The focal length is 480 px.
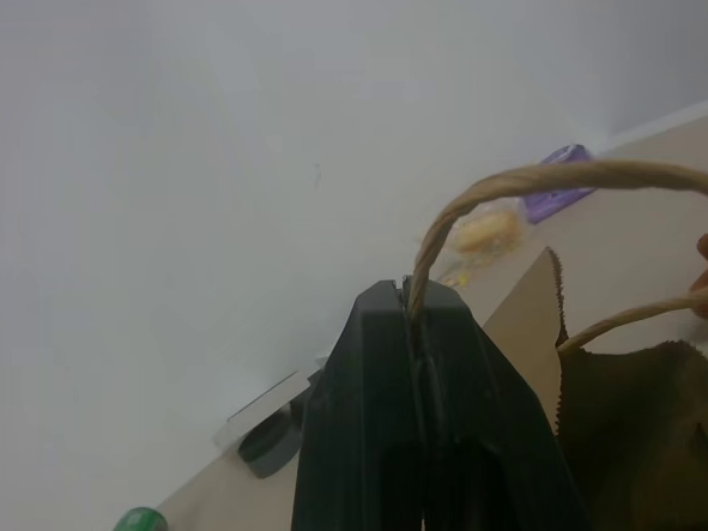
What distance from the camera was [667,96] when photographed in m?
0.898

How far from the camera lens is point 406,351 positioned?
2.65 inches

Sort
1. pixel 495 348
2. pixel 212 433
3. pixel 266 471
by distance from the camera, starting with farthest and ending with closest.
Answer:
pixel 212 433 → pixel 266 471 → pixel 495 348

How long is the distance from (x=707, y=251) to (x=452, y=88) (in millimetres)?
578

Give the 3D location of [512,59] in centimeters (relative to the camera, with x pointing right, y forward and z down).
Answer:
(27.5, 81.7, -36.0)

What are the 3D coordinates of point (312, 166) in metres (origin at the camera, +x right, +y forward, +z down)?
(-0.063, 0.716, -0.151)

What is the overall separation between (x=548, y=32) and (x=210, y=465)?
89.4 cm

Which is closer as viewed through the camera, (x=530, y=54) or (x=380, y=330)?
(x=380, y=330)

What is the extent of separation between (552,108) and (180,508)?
847mm

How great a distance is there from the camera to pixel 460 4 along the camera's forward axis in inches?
31.53

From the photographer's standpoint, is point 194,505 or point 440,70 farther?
point 440,70

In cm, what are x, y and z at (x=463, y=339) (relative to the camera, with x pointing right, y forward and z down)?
(1.6, 6.9, 1.1)

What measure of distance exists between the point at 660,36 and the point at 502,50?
0.352m

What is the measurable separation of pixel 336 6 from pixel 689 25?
711mm

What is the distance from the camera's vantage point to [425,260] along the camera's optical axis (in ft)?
0.265

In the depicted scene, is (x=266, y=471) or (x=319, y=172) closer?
(x=266, y=471)

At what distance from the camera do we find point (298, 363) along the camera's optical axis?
68.3cm

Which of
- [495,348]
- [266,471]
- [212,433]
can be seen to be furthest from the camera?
[212,433]

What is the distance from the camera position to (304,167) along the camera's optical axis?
2.338 feet

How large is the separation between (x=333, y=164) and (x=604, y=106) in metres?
0.527

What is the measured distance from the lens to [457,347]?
67 mm

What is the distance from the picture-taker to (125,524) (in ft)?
1.592

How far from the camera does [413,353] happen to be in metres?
0.069
